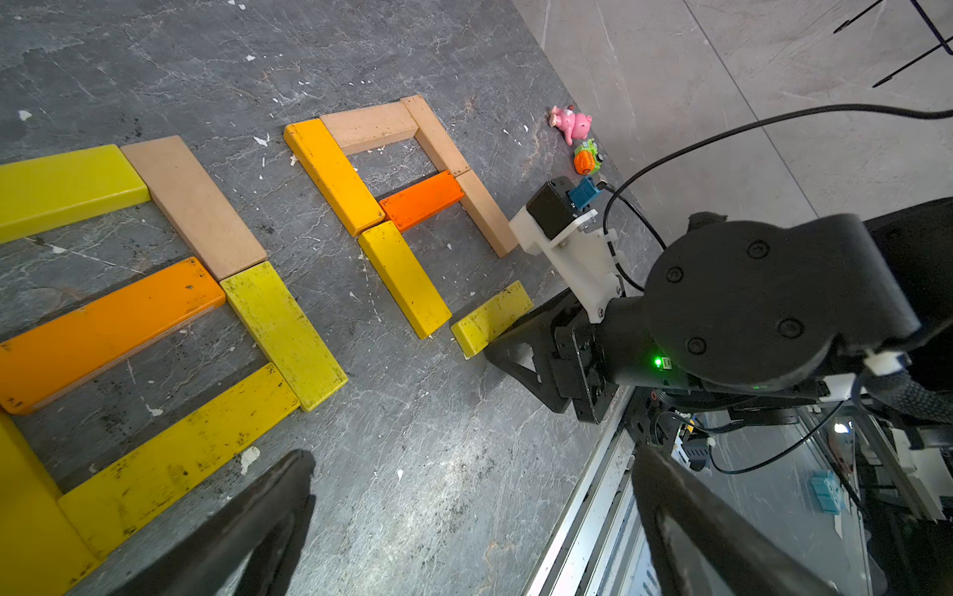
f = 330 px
The gripper is lined up with the orange bar at [432, 195] once it moves 3.9cm left and 1.8cm up.
Measured sideways from the fingers, the position of the yellow bar at [266, 307] is 12.7cm left.
The yellow bar at [266, 307] has a depth from the camera of 20.2cm.
